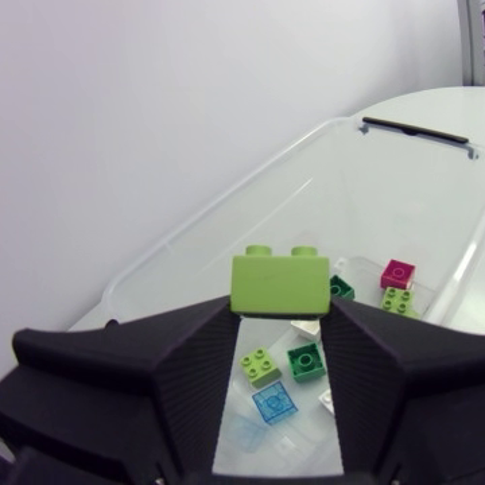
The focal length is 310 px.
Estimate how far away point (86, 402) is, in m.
0.036
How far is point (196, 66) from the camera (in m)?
0.446
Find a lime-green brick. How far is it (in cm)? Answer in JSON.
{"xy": [280, 282], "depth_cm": 9.3}
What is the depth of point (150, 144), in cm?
44.5
